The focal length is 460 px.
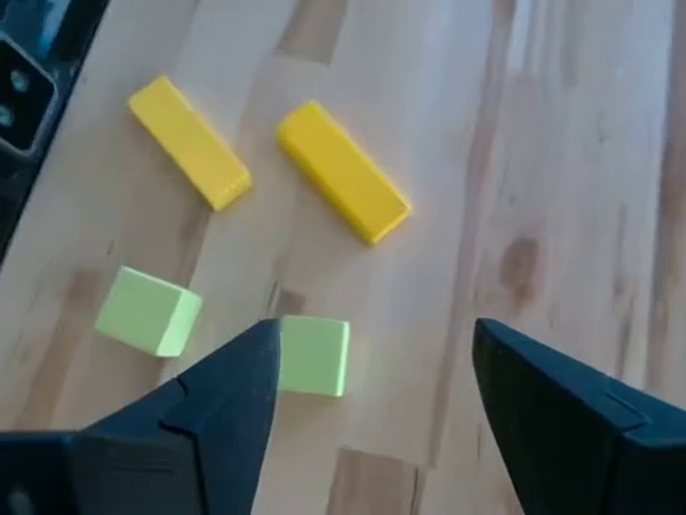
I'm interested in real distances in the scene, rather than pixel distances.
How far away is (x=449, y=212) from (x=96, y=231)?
6.88 inches

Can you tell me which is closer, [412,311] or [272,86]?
[412,311]

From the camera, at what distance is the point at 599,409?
65mm

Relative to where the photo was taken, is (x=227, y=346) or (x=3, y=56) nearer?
(x=227, y=346)

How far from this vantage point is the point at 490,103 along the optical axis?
0.24 meters

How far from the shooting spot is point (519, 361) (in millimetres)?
84

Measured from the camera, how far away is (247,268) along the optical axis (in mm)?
224

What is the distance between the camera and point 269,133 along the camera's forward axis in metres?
0.24

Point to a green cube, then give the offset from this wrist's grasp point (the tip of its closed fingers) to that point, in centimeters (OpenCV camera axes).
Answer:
(315, 356), offset (-2.0, 2.1, 7.9)

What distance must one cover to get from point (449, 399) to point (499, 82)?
0.539 ft

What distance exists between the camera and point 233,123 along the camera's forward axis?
239mm

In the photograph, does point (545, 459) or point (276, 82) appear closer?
point (545, 459)

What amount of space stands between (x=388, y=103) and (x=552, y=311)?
0.13 metres

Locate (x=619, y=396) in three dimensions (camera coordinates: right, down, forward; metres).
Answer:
(0.041, 0.021, 0.069)

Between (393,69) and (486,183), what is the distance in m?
0.08

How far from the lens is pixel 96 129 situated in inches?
9.49

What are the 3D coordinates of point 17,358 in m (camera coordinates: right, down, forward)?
(-0.152, 0.047, 0.213)

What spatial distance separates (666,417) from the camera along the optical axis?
63 millimetres
